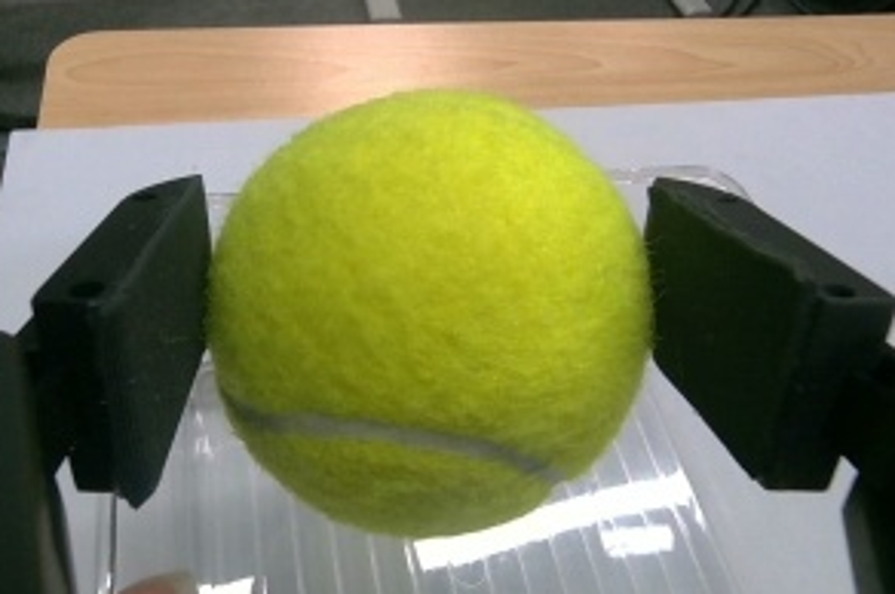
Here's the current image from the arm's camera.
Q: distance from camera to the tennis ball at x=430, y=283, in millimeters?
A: 68 mm
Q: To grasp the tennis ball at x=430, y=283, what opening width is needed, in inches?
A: 2.2 in
